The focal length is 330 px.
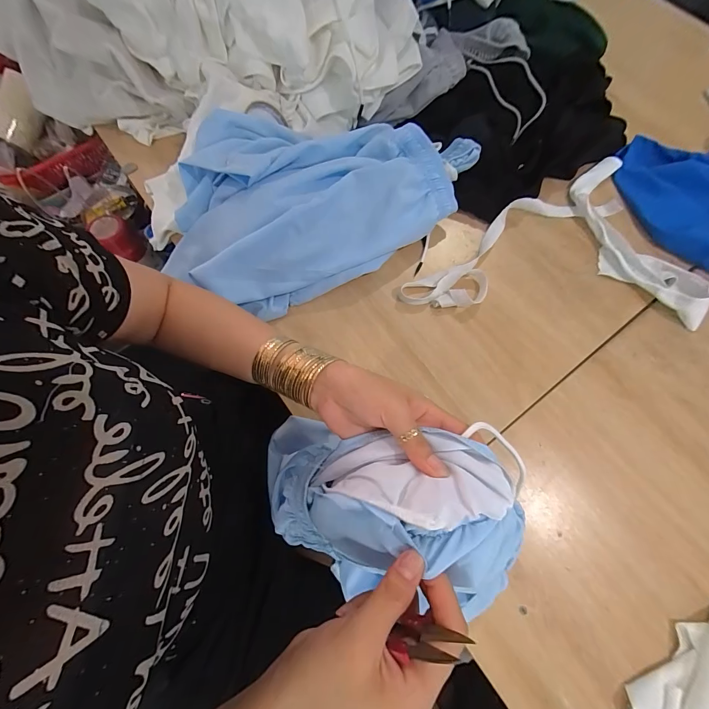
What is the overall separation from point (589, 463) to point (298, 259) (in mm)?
453

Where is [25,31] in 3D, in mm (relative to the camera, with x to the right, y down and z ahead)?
(-557, -547, 564)

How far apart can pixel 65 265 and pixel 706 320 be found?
736mm

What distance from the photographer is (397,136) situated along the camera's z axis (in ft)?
1.61

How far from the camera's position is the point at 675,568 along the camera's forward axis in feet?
1.24

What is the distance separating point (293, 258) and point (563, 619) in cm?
51.9

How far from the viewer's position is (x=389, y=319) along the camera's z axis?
1.580ft

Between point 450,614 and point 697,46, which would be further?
point 697,46

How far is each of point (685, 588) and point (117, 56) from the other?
1.05m

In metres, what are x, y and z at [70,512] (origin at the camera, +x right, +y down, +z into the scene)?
(-0.144, 0.080, 0.168)

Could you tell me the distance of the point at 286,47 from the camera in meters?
0.47

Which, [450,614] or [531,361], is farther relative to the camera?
[531,361]

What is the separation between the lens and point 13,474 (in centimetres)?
15.3

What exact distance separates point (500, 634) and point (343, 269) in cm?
46.2

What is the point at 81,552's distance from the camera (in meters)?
0.17

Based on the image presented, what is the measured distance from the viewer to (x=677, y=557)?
0.38m

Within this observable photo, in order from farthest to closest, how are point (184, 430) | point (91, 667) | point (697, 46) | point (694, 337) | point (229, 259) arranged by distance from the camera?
point (697, 46) → point (694, 337) → point (229, 259) → point (184, 430) → point (91, 667)

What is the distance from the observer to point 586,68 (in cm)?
56.2

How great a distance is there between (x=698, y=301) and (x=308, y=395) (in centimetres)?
54.1

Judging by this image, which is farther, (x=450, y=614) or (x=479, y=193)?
(x=479, y=193)

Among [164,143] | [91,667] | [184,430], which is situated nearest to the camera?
[91,667]

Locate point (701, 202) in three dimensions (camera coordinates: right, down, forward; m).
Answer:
(0.560, -0.245, 0.537)

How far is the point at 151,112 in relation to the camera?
1.884 feet
